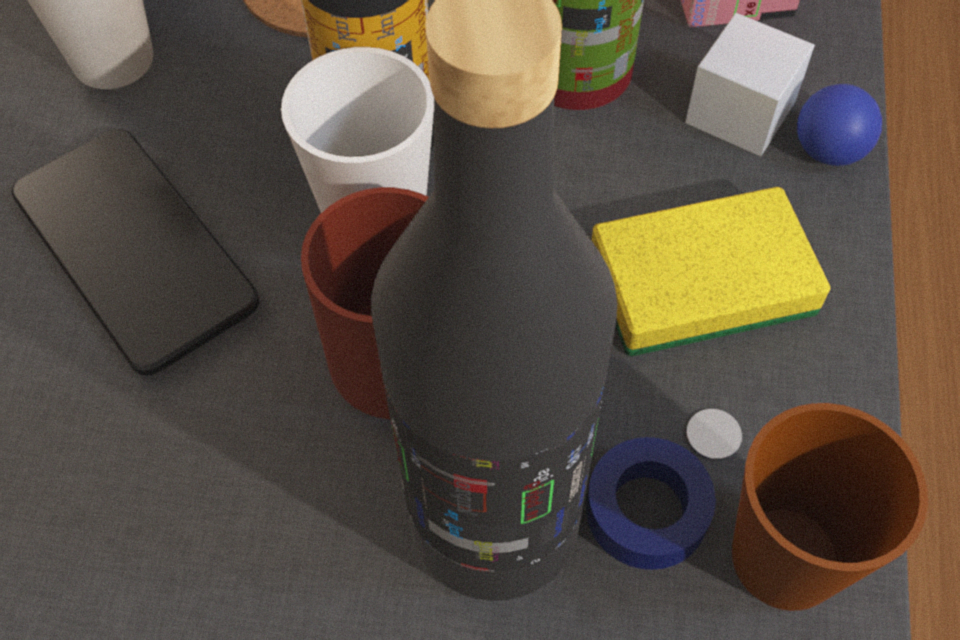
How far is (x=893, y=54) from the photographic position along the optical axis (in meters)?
1.781

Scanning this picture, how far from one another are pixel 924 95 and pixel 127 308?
4.941ft

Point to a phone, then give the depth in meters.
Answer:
[135,251], 0.572 meters

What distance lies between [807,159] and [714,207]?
8.2cm

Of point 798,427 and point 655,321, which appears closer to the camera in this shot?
point 798,427

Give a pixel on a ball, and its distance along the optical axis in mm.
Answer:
(839, 124), 572 mm

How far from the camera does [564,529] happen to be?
443 millimetres

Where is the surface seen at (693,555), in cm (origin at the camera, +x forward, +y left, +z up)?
(49.4, -9.5, -10.4)

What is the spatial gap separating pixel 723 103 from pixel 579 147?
0.080 metres

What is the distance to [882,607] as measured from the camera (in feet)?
1.579

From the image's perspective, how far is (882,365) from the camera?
542 mm

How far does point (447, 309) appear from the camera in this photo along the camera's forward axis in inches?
12.13

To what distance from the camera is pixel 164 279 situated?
1.847 feet

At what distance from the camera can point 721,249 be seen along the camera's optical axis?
0.548 m

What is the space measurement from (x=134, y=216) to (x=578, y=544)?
0.938 ft

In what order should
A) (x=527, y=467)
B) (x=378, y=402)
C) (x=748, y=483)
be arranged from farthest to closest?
(x=378, y=402) > (x=748, y=483) > (x=527, y=467)

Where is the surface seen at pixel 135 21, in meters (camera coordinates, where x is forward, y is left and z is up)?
(0.613, 0.190, 0.164)

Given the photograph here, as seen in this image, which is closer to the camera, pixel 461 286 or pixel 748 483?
pixel 461 286

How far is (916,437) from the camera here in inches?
56.60
